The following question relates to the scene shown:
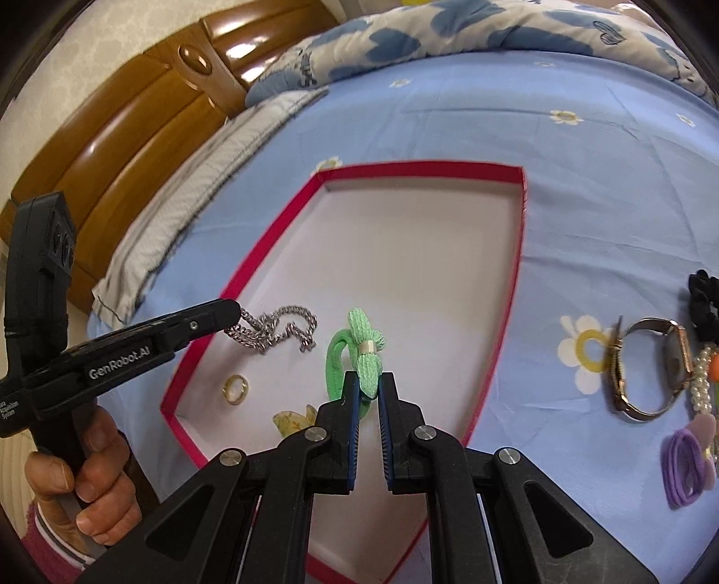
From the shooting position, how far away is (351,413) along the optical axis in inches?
3.55

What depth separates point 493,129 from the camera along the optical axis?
24.1cm

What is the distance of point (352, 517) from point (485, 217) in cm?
21.8

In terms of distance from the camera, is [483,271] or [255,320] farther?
[255,320]

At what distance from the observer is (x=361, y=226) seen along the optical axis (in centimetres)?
23.5

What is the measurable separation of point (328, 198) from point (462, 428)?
25.3cm

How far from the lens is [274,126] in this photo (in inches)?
20.27

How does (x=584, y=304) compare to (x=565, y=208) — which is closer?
(x=584, y=304)

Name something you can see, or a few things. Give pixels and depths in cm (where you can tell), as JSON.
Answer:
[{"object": "green hair tie", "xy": [355, 355]}, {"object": "red-rimmed box", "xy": [418, 169], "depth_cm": 22.3}, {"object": "gold ring", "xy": [236, 389]}]

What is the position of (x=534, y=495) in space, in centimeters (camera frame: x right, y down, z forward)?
(4.4, 4.9, 5.0)

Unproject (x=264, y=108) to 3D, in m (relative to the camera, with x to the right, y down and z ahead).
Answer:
(-0.250, -0.496, 0.518)

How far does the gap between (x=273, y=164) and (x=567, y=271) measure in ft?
1.466

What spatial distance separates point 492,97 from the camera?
0.280 metres

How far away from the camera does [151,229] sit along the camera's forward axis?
0.394m

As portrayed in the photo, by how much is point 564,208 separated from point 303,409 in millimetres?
239

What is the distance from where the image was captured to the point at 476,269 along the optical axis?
0.170 meters

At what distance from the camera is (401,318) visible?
17.2cm

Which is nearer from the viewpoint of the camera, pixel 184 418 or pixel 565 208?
pixel 565 208
